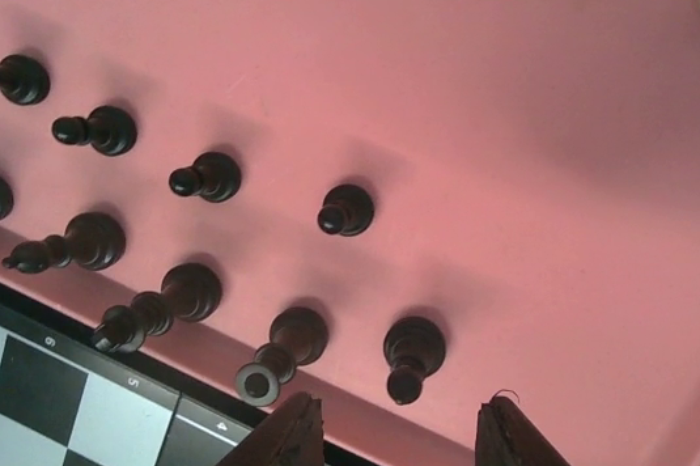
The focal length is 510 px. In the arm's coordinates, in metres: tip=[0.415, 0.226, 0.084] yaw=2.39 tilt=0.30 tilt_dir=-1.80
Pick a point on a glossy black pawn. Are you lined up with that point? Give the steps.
Glossy black pawn: at (21, 77)
Where the gripper would land: (438, 309)
Gap right in the image ~ -0.129 m
Gap up in the image ~ 0.071 m
Image right, in the arm's axes = (cos(yaw), sin(yaw)) = (cos(2.39), sin(2.39)) = (-0.731, 0.683)
Image up, in the arm's axes = (-sin(yaw), cos(yaw)) = (-0.683, -0.731)
Move = gap right * image right + gap up * image up = -0.129 * (-0.731, 0.683) + 0.071 * (-0.683, -0.731) = (0.046, -0.140) m
New position = tip + move = (0.415, 0.226) + (0.046, -0.140) = (0.461, 0.086) m
Distance to move = sqrt(0.046**2 + (-0.140)**2) = 0.147 m
Lined up (within 0.02 m)? 0.147 >= 0.02, so no
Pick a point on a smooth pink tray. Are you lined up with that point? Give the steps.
Smooth pink tray: at (588, 160)
Where the gripper would land: (438, 309)
Gap right in the image ~ 0.042 m
Gap up in the image ~ 0.046 m
Image right, in the arm's axes = (cos(yaw), sin(yaw)) = (cos(2.39), sin(2.39)) = (-0.731, 0.683)
Image up, in the arm's axes = (-sin(yaw), cos(yaw)) = (-0.683, -0.731)
Move = gap right * image right + gap up * image up = 0.042 * (-0.731, 0.683) + 0.046 * (-0.683, -0.731) = (-0.062, -0.005) m
New position = tip + move = (0.415, 0.226) + (-0.062, -0.005) = (0.353, 0.221) m
Distance to move = sqrt((-0.062)**2 + (-0.005)**2) = 0.062 m
Lined up (within 0.02 m)? 0.062 >= 0.02, so no
